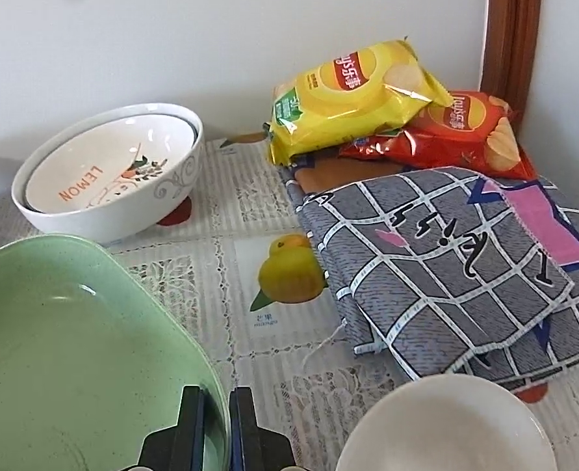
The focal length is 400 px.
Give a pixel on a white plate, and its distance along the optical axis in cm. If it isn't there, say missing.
column 449, row 452, 19.4 centimetres
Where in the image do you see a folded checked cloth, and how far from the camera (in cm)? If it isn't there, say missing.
column 468, row 257, 28.5 centimetres
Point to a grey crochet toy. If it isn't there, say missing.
missing
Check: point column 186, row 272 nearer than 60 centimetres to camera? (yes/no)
Yes
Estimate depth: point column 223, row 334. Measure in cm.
Depth: 27.4 centimetres.
